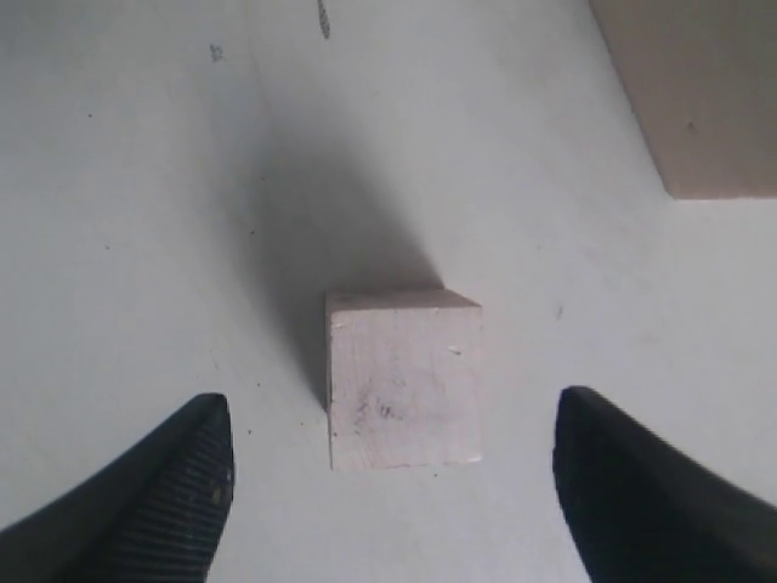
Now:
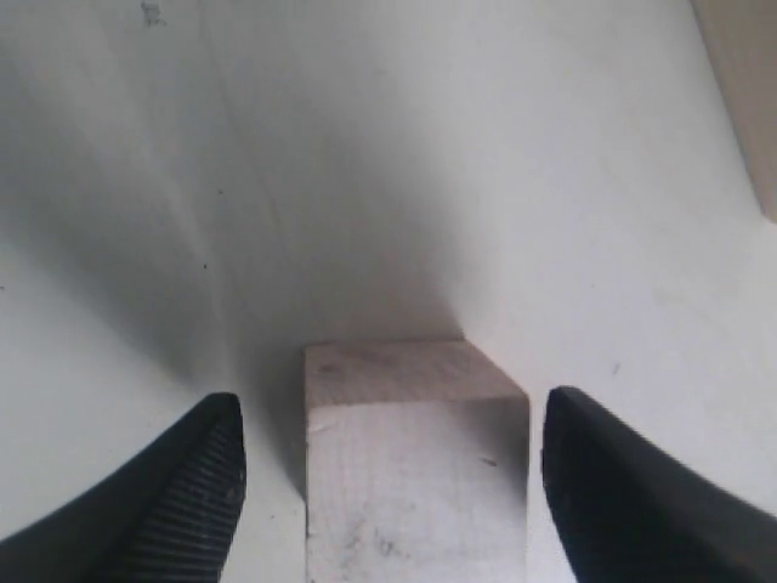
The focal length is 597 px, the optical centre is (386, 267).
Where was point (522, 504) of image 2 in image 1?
[479, 383]
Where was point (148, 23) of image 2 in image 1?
[214, 60]
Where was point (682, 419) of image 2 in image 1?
[614, 352]
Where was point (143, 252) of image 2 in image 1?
[209, 220]
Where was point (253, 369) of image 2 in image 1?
[286, 309]
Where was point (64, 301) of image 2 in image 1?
[152, 256]
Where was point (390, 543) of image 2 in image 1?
[388, 408]
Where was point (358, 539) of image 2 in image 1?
[366, 405]
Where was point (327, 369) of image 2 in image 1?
[342, 299]
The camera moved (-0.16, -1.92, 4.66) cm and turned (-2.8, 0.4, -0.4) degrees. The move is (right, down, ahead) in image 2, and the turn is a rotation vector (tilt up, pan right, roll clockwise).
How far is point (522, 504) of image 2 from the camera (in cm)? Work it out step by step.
Match in image 1: (479, 383)
Lens distortion: small
Corrected for the turn = (479, 383) rotated by (2.8, -0.4, 0.4) degrees = (473, 354)
Disparity in y = 354 - 504 = -150 px
Pixels from centre = 354 - 267 = 87 px
Depth = (focal length * move down - pixels from centre * move ahead) / disparity = (597 * (-1.92) - 87 * 4.66) / (-150) = (-1146.24 - 405.42) / (-150) = -1551.66 / (-150) = 10.3 cm
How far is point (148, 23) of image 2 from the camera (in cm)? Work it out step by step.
Match in image 1: (214, 60)
Lens distortion: small
Corrected for the turn = (214, 60) rotated by (2.8, -0.4, 0.4) degrees = (208, 25)
Disparity in x = 208 - 148 = 60 px
Pixels from centre = 208 - 386 = -178 px
Depth = (focal length * move right - pixels from centre * move ahead) / disparity = (597 * (-0.16) - (-178) * 4.66) / 60 = (-95.52 - (-829.48)) / 60 = 733.96 / 60 = 12.2 cm
